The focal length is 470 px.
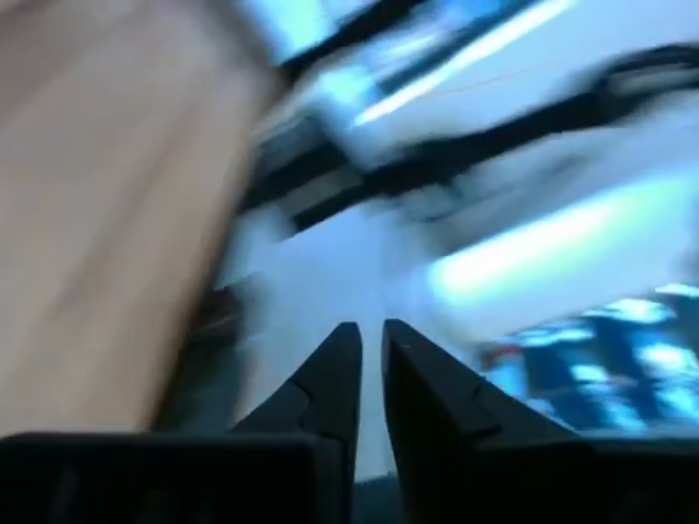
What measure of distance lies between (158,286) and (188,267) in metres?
0.036

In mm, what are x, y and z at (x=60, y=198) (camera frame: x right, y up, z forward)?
(-194, 42, 304)

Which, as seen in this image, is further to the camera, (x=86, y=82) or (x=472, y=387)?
(x=86, y=82)

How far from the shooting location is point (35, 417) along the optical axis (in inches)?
9.96

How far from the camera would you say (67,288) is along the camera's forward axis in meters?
0.290

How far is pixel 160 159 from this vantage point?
0.390 meters

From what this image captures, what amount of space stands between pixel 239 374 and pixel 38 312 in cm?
15.9

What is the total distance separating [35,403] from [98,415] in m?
0.038

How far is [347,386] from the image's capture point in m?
0.074

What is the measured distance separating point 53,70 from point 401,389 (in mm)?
371

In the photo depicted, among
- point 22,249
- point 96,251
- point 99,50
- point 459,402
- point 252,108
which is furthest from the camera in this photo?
point 252,108

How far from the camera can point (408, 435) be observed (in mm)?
83

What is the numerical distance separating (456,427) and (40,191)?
1.062ft

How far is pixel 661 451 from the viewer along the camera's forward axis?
36 millimetres

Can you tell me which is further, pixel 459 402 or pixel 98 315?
pixel 98 315

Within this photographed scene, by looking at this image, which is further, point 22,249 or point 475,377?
point 22,249

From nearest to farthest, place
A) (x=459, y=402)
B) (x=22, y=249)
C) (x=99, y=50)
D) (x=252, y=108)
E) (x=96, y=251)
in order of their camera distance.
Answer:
(x=459, y=402)
(x=22, y=249)
(x=96, y=251)
(x=99, y=50)
(x=252, y=108)

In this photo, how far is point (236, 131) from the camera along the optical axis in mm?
490

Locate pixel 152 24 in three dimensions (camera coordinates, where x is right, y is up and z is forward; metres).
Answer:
(-0.188, 0.227, 0.438)

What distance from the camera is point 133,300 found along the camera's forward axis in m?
0.326

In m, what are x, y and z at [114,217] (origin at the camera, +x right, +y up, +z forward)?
(-0.172, 0.032, 0.334)

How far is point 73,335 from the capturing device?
0.284 metres

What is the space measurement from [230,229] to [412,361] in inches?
14.73
